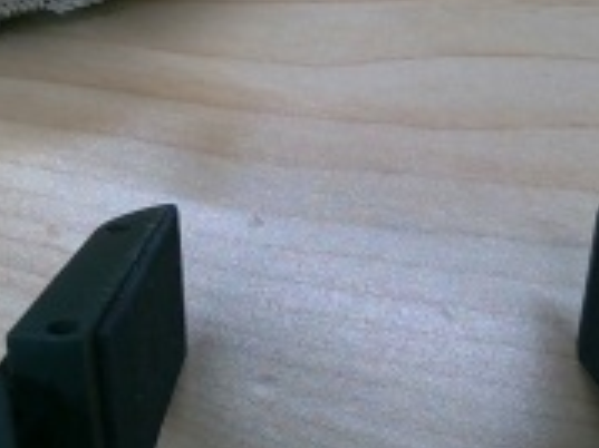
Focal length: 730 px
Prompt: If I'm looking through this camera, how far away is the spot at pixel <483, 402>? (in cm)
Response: 10.1 cm.

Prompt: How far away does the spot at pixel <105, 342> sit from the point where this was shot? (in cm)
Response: 6.6 cm.

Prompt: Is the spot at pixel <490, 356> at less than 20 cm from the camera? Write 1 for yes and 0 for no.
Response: 1

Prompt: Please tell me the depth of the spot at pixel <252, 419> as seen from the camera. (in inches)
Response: 4.0 in.

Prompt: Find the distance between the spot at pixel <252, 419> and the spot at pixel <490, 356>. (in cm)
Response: 3.5 cm.

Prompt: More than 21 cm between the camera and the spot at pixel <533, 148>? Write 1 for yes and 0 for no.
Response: 0

